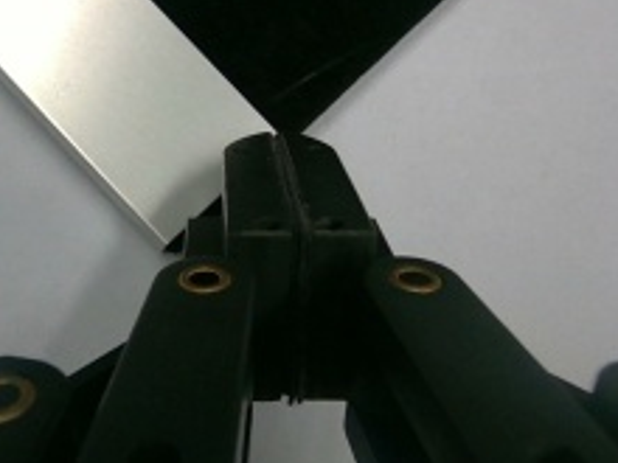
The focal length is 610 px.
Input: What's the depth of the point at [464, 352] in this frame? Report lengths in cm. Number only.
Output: 6.6
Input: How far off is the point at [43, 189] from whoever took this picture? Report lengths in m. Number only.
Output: 0.101
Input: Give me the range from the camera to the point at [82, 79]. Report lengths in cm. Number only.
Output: 10.6
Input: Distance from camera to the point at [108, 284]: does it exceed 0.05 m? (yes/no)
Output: Yes
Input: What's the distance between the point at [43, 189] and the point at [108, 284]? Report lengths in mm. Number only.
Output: 20
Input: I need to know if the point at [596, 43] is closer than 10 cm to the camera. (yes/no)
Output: No
